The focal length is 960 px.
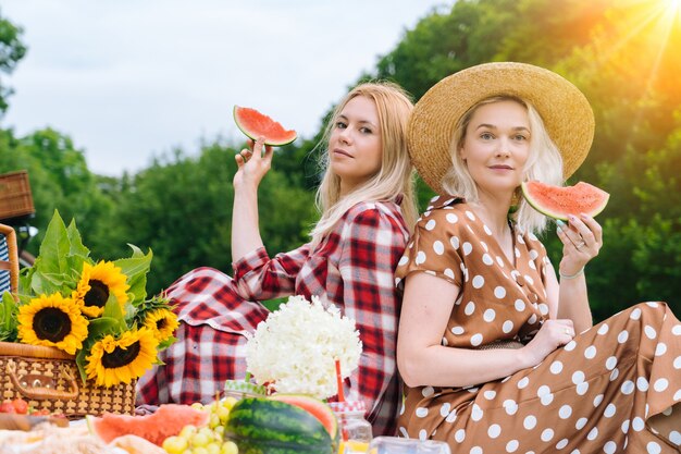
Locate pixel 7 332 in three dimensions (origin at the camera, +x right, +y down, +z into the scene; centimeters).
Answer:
(-150, 48, 430)

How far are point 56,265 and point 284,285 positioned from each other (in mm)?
1393

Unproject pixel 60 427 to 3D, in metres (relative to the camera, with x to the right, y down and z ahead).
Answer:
(-0.98, 0.70, 3.33)

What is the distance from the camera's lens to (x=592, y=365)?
405 cm

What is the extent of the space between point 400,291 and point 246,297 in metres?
1.10

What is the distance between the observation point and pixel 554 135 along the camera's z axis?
17.7 ft

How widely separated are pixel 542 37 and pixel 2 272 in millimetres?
25459

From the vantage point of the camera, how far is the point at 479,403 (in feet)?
13.8

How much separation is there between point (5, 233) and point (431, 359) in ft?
7.50

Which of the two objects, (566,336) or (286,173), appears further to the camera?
(286,173)

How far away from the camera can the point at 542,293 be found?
190 inches

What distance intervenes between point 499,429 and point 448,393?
12.6 inches

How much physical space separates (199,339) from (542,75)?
2261 millimetres

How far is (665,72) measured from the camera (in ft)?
72.5

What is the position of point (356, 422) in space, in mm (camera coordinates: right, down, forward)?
(62, 765, 3730)

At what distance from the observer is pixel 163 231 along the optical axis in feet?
109

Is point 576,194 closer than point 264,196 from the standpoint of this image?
Yes

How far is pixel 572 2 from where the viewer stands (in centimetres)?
2855

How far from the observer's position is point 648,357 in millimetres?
3922

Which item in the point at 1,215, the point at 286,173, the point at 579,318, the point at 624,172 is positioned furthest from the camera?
the point at 286,173

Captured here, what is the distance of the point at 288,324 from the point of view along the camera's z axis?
3951 millimetres

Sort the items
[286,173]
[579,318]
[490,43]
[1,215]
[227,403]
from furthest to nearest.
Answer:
[286,173] > [490,43] > [1,215] > [579,318] > [227,403]

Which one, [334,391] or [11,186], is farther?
[11,186]
